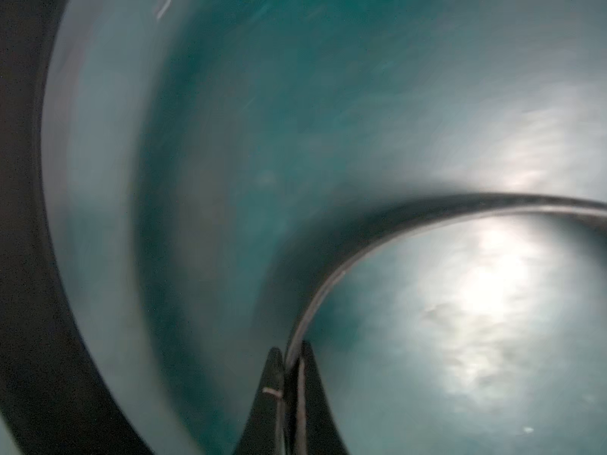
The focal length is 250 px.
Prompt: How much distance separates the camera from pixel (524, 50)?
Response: 3.2 inches.

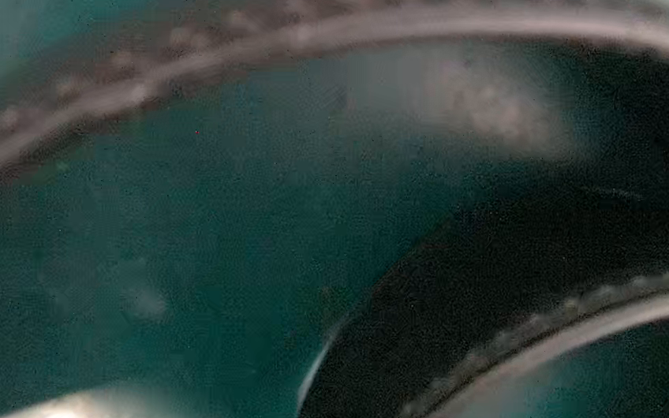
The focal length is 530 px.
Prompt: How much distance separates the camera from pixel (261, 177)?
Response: 3.1 inches.

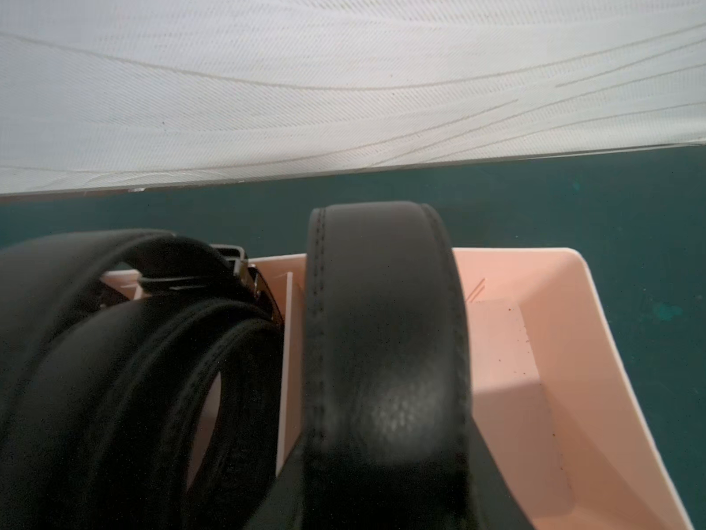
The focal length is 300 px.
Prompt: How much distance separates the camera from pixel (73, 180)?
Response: 10.5 inches.

